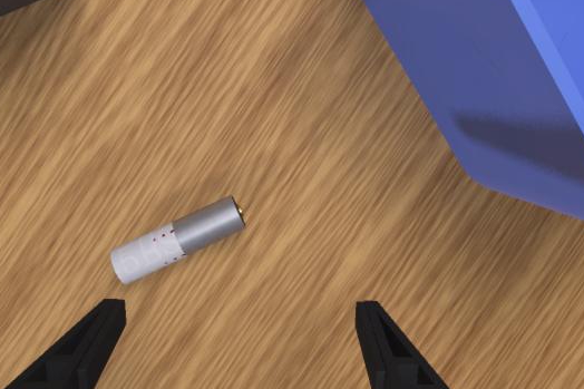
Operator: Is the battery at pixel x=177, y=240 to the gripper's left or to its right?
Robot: left
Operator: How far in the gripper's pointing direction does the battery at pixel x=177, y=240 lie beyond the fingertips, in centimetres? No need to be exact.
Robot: about 4 centimetres
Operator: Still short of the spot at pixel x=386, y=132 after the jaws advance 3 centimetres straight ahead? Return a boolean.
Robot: true
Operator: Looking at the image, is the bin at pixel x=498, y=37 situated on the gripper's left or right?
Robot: right
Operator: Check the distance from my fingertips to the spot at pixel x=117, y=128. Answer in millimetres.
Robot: about 86 millimetres
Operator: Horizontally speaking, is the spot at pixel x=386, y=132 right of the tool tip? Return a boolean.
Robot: true
